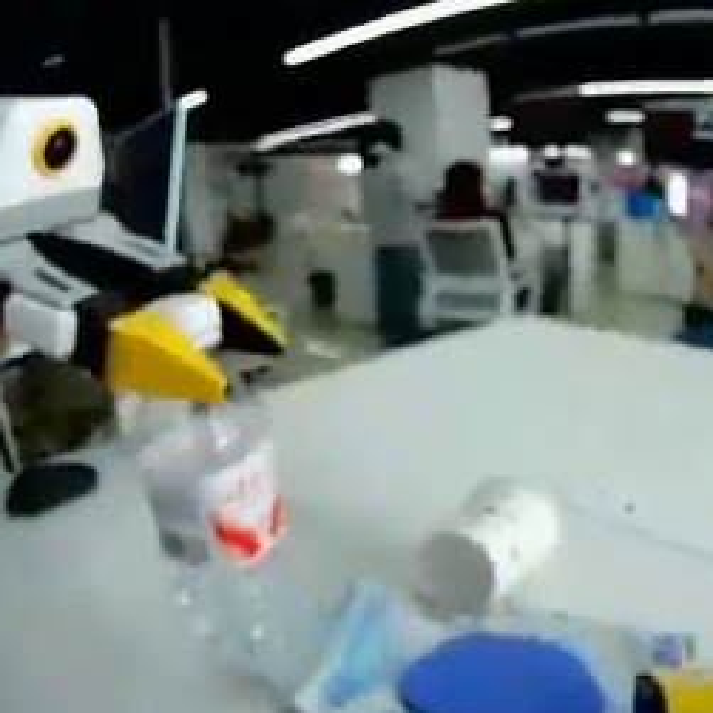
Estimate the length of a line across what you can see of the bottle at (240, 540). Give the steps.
Real size ≈ 5.6 cm
Endpoints: (168, 562), (286, 528)
Size in pixels = √((286 - 168)² + (562 - 528)²) = 123 px
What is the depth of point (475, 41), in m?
4.441
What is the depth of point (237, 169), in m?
5.267
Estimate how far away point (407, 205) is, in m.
3.263
